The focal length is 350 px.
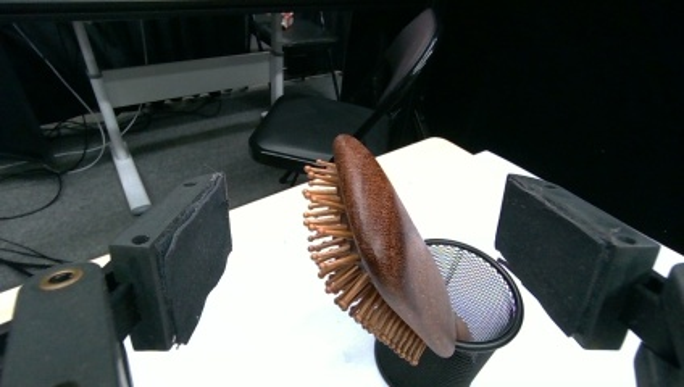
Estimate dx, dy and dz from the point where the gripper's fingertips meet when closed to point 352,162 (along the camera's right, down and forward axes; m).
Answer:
(-0.006, -0.014, 0.028)

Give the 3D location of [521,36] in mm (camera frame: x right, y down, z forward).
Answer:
(591, -516, 1141)

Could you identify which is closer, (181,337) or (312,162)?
(181,337)

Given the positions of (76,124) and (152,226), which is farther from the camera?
(76,124)

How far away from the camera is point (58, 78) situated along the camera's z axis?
4.650 ft

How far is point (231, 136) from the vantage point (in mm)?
1793

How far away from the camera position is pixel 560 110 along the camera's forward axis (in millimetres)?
1117

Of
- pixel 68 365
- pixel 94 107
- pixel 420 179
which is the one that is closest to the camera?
pixel 68 365

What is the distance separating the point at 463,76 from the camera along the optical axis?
1345 mm

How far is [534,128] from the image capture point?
3.912ft

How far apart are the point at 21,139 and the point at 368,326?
61.11 inches

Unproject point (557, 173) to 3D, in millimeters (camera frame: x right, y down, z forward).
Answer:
(729, -68, 1178)

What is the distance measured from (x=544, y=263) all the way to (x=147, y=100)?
5.306 ft

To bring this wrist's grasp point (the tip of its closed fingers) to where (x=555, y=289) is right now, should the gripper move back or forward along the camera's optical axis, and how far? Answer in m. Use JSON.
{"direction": "back", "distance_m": 0.028}

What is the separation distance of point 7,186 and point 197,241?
1.831 metres

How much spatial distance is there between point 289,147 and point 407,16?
0.658 meters

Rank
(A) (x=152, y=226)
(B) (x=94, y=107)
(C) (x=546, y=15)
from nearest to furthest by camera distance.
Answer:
(A) (x=152, y=226)
(C) (x=546, y=15)
(B) (x=94, y=107)

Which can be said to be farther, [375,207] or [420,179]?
[420,179]

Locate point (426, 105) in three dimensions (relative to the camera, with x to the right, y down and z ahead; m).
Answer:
(0.363, -0.377, 1.499)

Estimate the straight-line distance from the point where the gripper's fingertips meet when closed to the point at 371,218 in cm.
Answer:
1.2

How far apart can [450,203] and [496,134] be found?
0.973 metres

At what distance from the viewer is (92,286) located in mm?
61

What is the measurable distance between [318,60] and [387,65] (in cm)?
146.0

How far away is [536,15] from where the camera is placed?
3.571 ft

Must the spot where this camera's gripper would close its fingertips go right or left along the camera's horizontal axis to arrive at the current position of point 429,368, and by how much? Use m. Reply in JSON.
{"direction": "right", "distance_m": 0.050}

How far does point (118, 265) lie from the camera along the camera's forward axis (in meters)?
0.068

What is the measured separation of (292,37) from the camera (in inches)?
72.04
